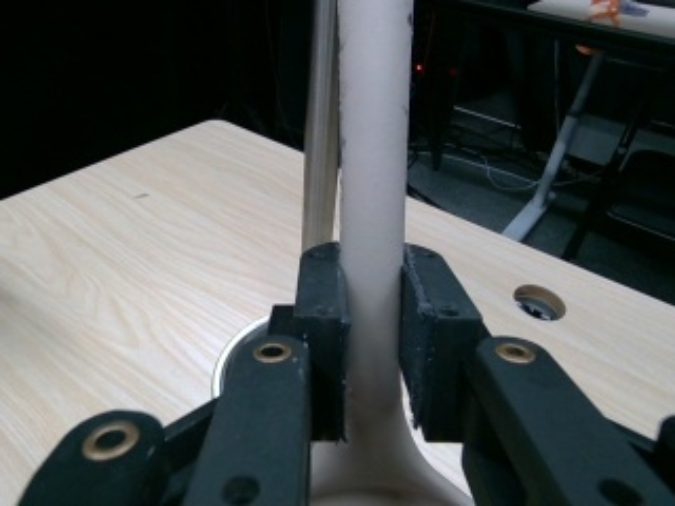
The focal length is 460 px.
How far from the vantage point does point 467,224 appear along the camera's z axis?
551 millimetres

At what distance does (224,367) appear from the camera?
14.22 inches

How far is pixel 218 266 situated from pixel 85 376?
156 mm

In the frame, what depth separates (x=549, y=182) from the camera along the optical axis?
1.641m

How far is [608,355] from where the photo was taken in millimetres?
409

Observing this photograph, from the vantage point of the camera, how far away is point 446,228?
0.540 m

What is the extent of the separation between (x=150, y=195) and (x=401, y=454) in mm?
521

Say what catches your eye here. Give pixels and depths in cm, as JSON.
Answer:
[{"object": "handle", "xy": [372, 159], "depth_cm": 8.6}]

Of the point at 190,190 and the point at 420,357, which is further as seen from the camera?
the point at 190,190

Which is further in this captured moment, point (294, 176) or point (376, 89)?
point (294, 176)

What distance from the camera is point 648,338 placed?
42.8cm

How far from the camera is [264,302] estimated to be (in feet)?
1.391

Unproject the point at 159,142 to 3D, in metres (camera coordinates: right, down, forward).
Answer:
(-0.256, -0.159, 0.650)

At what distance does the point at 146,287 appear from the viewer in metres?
0.427

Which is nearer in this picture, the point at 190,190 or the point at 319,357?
the point at 319,357

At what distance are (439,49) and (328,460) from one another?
1740 mm

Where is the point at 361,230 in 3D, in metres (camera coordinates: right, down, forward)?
(0.005, -0.004, 0.089)

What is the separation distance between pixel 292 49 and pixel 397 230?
6.154ft
